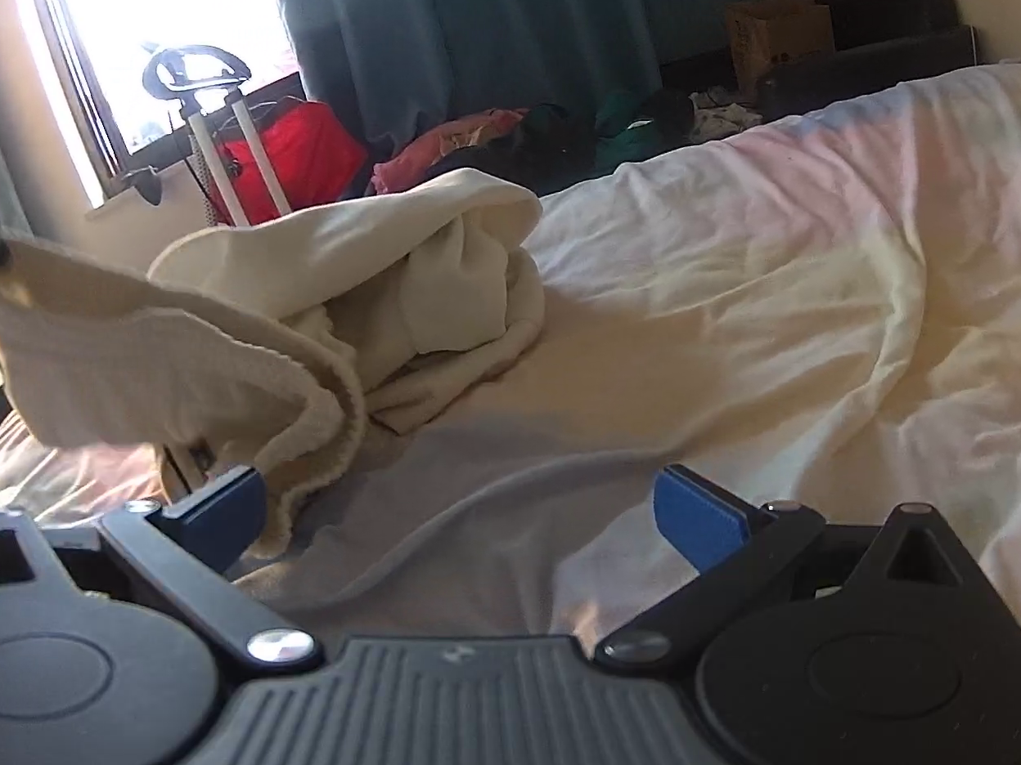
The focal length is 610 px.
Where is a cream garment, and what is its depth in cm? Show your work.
Location: (420, 287)
Opposite edges: (336, 203), (389, 427)
Size in the image = sqrt((389 - 336)**2 + (427 - 203)**2) = 230 px
True size ~ 14.9 cm
Distance = focal length * true size / size in the image = 610 * 14.9 / 230 = 39.5 cm
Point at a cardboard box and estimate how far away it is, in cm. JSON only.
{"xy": [784, 29], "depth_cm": 122.6}
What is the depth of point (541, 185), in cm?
109.9
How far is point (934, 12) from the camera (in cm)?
96.8
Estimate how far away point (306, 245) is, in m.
0.373
